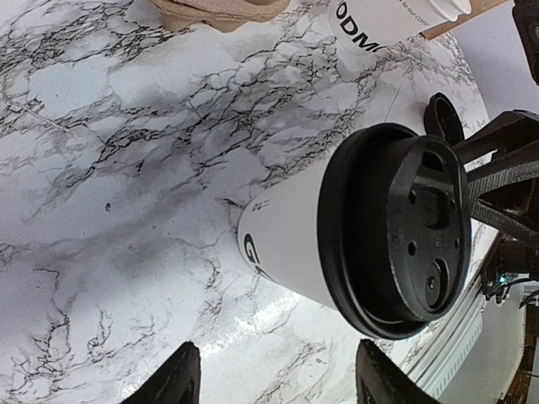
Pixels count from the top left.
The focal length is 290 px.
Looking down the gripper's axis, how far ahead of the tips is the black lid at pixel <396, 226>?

~1.0 cm.

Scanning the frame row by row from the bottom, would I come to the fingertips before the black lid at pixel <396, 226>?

Yes.

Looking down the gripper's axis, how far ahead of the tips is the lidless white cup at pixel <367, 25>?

~20.7 cm.

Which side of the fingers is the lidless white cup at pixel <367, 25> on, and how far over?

8.5 cm right.

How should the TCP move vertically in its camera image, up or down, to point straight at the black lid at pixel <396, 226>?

Up.

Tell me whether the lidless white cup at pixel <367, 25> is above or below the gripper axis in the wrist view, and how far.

15.0 cm up.

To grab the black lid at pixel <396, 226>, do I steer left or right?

Right.

